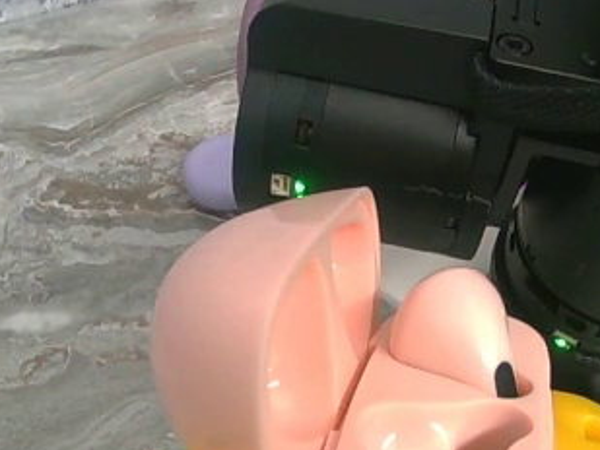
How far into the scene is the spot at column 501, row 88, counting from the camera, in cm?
Roughly 14.1 centimeters from the viewpoint.
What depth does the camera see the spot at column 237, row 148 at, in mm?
It's about 177 millimeters away.
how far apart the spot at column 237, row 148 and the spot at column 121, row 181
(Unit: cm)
Estimated: 27.7 centimeters.
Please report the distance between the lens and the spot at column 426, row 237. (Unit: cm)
The depth is 18.0 centimeters.
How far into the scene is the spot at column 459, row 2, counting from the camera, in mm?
About 149 millimeters.
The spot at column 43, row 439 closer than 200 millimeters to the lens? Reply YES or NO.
NO
